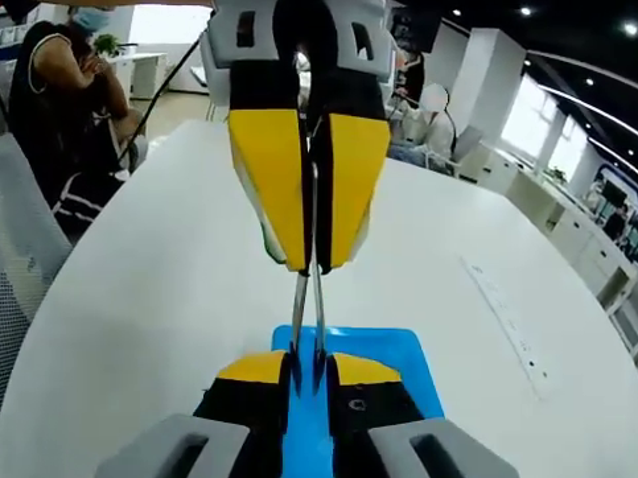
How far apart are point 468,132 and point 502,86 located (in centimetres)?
208.4

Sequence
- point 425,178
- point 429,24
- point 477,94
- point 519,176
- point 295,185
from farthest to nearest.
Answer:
point 477,94 > point 519,176 > point 429,24 > point 425,178 > point 295,185

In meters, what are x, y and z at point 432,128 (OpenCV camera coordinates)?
(0.956, -0.911, 2.071)

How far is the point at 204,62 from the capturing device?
80 mm

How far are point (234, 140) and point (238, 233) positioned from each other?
0.936 feet

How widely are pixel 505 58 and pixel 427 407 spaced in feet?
14.98

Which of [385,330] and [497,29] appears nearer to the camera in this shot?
[385,330]

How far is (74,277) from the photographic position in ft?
0.68

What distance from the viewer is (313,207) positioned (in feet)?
0.29

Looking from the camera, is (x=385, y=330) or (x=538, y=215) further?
(x=538, y=215)

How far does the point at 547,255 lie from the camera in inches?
24.48

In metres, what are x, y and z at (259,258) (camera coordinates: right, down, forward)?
(-0.069, 0.023, 0.322)

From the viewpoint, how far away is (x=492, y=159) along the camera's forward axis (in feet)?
9.77

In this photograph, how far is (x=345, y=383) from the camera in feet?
0.28

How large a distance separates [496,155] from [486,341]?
135.98 inches

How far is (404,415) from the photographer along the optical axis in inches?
2.54

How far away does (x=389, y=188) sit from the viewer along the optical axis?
60.8 centimetres

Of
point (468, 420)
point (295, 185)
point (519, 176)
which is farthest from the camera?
point (519, 176)

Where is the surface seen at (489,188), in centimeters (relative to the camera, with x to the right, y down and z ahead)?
(206.6, -59.3, 289.5)

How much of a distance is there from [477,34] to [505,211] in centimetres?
405.8

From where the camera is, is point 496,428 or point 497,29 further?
point 497,29

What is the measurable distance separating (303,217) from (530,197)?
3210 mm

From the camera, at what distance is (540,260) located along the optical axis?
56.8 centimetres
